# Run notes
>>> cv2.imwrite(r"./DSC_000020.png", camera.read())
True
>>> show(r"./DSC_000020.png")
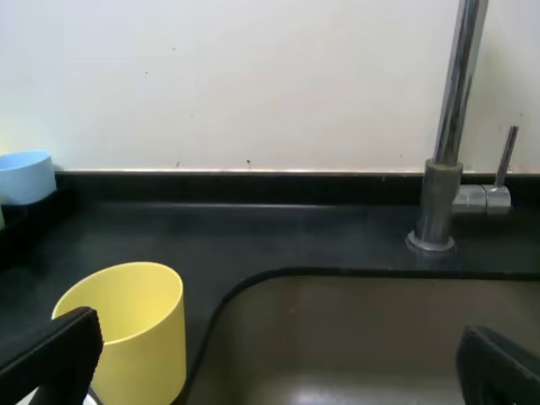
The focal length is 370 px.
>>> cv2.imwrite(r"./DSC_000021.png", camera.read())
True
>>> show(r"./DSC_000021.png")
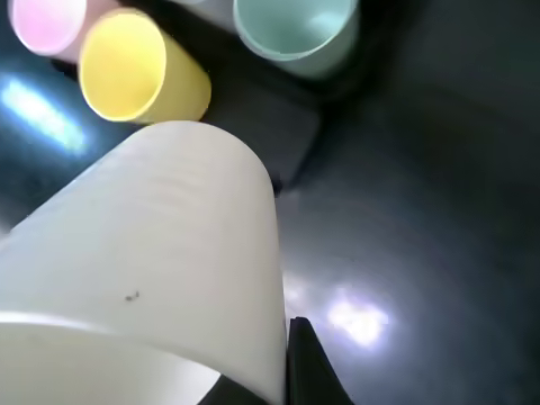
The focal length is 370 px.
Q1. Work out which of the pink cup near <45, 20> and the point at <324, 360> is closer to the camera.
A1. The closer one is the point at <324, 360>.

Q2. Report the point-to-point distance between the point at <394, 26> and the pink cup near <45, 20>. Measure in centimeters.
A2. I'd say 26.7 cm.

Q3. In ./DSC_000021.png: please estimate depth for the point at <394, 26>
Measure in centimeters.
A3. Somewhere near 28.1 cm.

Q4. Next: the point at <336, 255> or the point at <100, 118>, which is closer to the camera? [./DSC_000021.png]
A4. The closer one is the point at <336, 255>.

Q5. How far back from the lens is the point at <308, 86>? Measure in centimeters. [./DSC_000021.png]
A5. Approximately 30.5 cm.

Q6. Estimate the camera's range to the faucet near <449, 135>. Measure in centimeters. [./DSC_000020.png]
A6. Looks like 35.9 cm.

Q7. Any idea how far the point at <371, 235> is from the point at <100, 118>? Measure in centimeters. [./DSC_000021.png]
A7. Best guess: 28.5 cm.

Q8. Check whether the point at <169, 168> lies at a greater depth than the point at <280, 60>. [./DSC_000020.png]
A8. Yes

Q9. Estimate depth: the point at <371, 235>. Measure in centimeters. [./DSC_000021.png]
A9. 29.2 cm, roughly.

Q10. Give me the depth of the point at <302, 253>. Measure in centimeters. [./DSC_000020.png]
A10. Depth: 40.9 cm.

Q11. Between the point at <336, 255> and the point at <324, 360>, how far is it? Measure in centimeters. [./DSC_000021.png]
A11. ~23.1 cm

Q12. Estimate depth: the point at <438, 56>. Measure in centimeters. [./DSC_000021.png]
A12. It's about 27.4 cm away.

